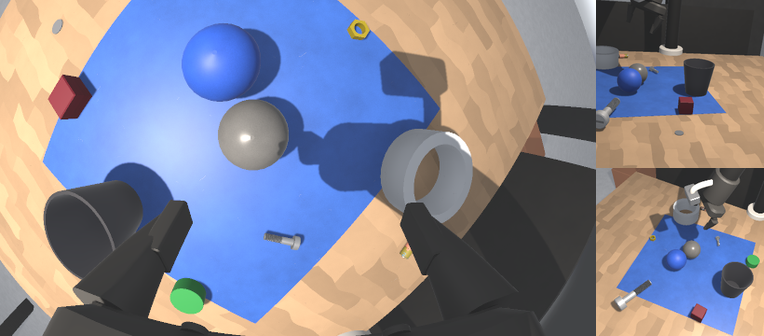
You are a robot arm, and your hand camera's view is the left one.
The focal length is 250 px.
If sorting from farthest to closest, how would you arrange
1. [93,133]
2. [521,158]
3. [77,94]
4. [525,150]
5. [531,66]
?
1. [525,150]
2. [521,158]
3. [531,66]
4. [93,133]
5. [77,94]

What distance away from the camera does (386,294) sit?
0.307m

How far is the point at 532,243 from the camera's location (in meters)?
0.325

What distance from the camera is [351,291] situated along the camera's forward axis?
0.294 metres

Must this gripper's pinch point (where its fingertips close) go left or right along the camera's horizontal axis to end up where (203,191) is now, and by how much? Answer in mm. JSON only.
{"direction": "left", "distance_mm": 95}

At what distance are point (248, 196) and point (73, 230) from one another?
0.633 ft

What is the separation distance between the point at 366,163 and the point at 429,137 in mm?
74

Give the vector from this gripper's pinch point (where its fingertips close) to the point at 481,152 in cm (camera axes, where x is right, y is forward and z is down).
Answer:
(26.6, 20.0, -4.0)

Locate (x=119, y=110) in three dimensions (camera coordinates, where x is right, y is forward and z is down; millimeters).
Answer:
(-187, 206, -60)

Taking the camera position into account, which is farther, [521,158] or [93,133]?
[521,158]

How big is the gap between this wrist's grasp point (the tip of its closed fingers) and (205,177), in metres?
0.174

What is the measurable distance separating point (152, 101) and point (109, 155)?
0.260 feet

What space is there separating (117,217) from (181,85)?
0.448 ft

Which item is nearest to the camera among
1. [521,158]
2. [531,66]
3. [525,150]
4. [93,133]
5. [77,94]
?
[77,94]

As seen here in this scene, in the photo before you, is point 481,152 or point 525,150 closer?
point 481,152

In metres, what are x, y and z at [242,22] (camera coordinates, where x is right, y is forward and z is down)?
(-0.055, 0.211, -0.142)

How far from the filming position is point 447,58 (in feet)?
0.826

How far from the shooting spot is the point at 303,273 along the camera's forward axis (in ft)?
0.906

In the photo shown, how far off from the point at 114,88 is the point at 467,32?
17.44 inches

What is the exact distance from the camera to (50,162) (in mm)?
197

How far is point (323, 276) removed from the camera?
282mm

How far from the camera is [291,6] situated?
0.703ft

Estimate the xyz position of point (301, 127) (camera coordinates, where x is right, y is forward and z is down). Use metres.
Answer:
(0.003, 0.241, -0.040)

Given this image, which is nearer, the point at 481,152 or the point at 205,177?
the point at 205,177

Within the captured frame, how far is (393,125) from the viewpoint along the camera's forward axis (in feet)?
0.842
